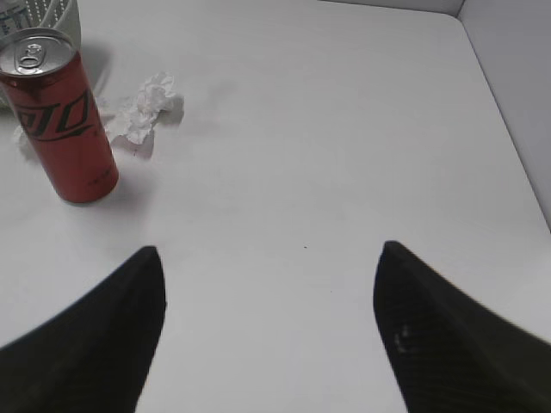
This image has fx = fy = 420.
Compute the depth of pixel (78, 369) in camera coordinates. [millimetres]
~70 mm

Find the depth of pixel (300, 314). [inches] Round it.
~13 in

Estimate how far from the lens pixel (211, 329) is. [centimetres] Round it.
~31 cm

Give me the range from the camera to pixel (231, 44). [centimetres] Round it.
~55 cm

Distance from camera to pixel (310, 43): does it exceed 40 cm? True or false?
True

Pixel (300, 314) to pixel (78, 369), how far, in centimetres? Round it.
~27 cm

